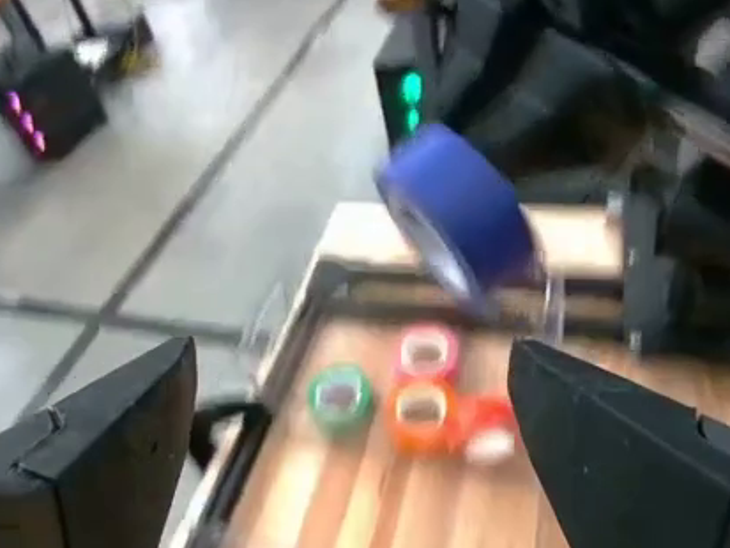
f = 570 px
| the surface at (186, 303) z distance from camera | 2.1 m |
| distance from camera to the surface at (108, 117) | 3.5 m |
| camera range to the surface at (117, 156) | 3.1 m |
